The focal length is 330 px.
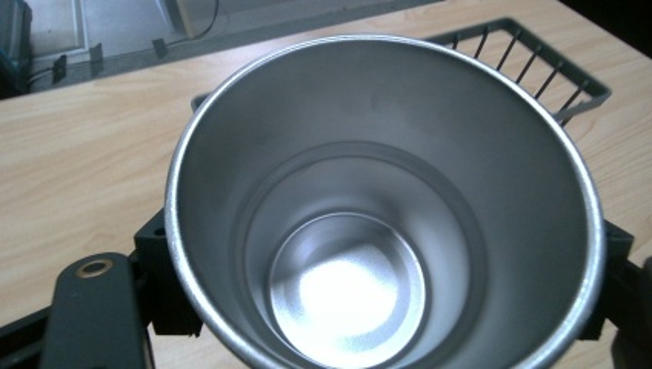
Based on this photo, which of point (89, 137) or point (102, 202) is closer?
point (102, 202)

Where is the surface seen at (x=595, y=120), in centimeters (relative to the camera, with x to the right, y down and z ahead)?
(27.3, -6.4, 33.2)

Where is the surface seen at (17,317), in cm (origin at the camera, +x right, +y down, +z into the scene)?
(-19.8, 8.6, 21.3)

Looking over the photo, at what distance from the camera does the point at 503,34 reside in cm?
41.4

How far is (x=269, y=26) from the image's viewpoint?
4.793 feet

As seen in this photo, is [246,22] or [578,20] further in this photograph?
[246,22]

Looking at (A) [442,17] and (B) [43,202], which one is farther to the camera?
(A) [442,17]

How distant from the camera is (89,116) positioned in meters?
0.314

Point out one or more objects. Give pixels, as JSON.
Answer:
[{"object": "shiny steel cup", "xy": [377, 223]}]

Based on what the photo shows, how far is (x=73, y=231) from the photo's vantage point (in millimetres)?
248

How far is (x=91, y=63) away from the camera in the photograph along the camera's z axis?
1.312 m

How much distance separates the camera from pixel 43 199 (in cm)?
26.2

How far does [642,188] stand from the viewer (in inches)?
11.29

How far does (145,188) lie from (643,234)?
40.0cm

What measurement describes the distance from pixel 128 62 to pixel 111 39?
19.1cm

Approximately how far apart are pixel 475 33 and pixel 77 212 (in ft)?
1.073

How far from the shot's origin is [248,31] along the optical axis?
1.445 meters

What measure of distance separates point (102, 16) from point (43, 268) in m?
1.707
